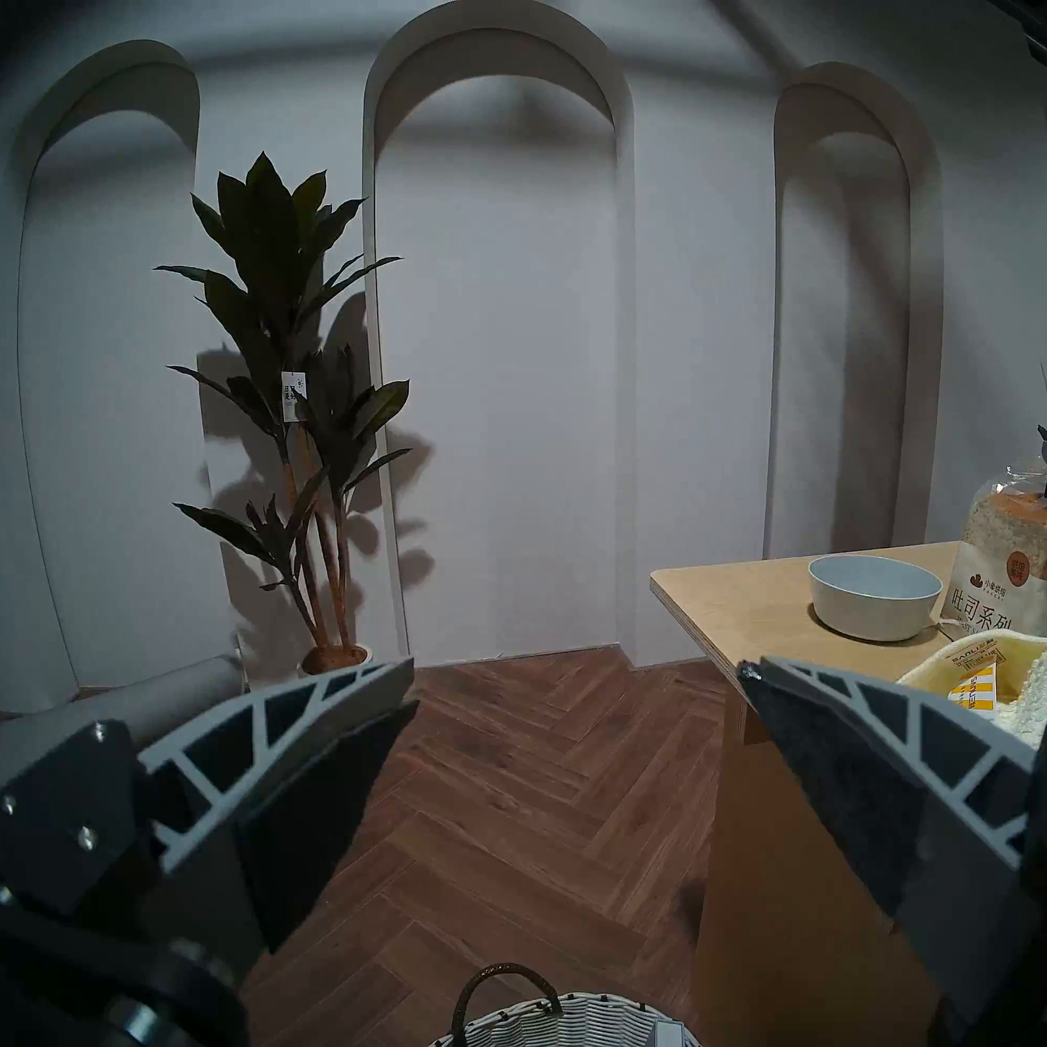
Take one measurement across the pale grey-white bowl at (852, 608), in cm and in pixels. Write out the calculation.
Actual size: about 10.2 cm
Edge pixels: (811, 588), (932, 606)
Apparent size = sqrt((932 - 811)^2 + (606 - 588)^2) = 122 px
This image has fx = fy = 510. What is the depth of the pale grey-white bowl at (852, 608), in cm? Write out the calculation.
Distance = focal length * actual size / apparent size = 510 * 10.2 / 122 = 42.6 cm
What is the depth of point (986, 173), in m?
1.78
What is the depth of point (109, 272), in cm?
129.4
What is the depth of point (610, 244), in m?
1.69
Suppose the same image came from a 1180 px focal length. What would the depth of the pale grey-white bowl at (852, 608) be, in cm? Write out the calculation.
Distance = focal length * actual size / apparent size = 1180 * 10.2 / 122 = 98.7 cm
